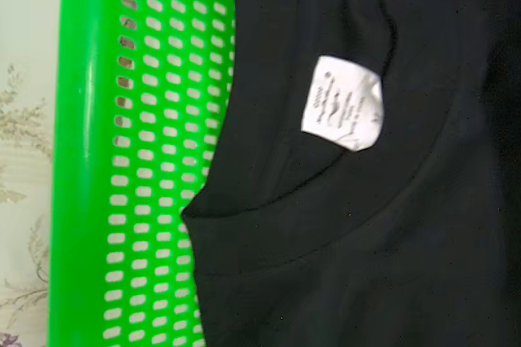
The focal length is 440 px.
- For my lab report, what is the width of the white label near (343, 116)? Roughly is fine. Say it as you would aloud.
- Thirty-one millimetres
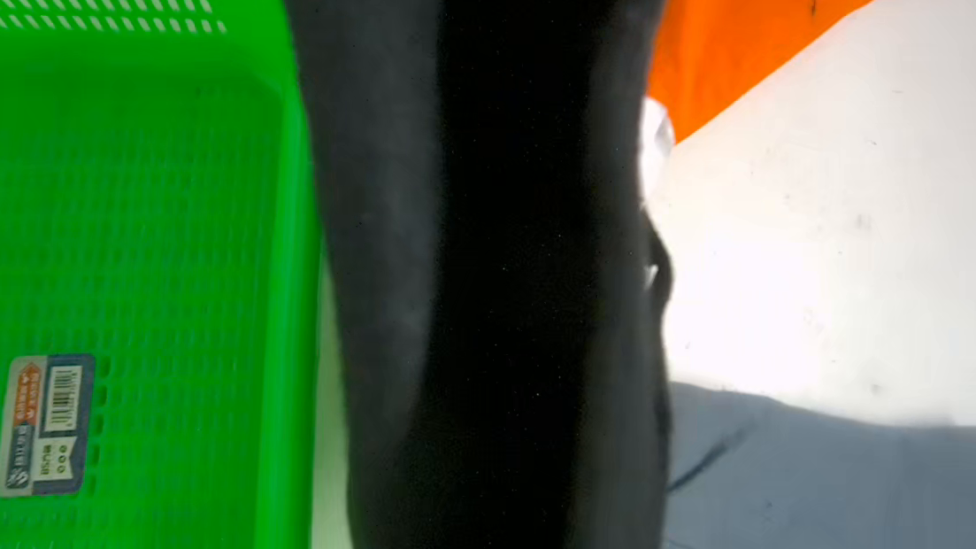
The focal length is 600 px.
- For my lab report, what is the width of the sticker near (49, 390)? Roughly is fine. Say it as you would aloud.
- Thirty-six millimetres
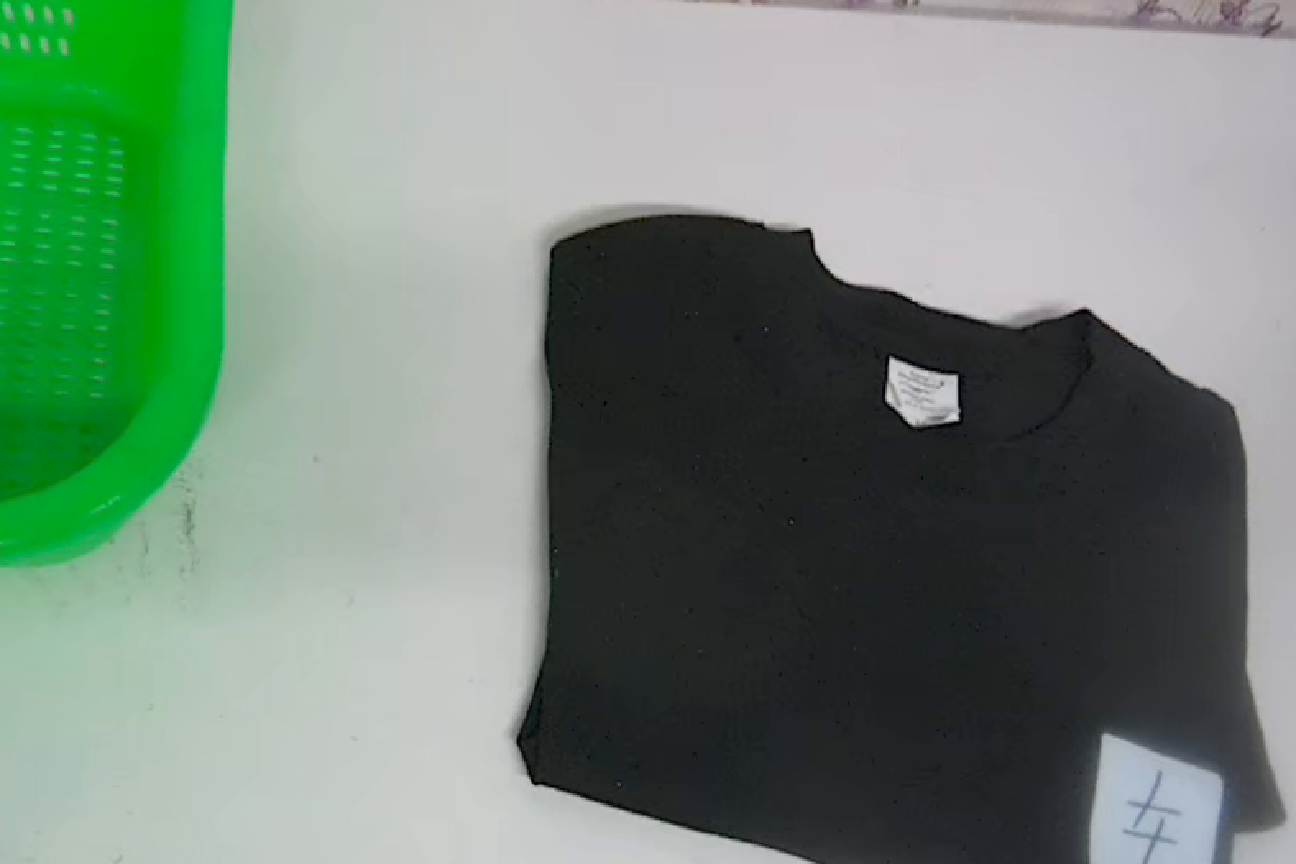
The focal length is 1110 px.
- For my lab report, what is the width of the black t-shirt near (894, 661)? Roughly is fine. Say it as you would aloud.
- Two hundred seventy-nine millimetres
